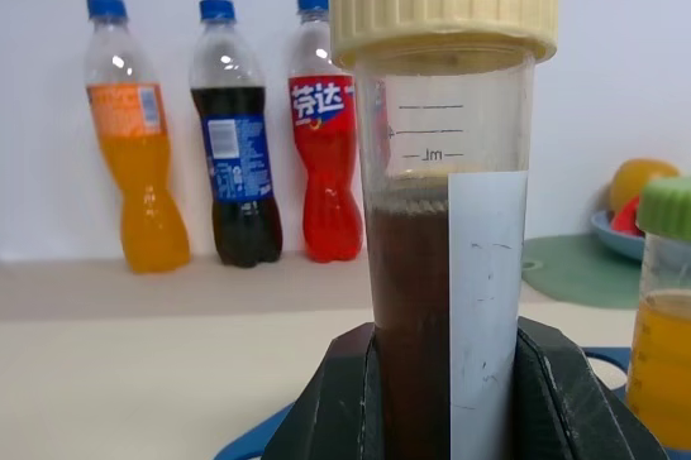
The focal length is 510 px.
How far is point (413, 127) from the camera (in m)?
0.070
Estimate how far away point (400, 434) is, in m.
0.083
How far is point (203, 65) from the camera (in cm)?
45.2
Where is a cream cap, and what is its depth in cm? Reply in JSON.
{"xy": [368, 15], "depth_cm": 6.5}
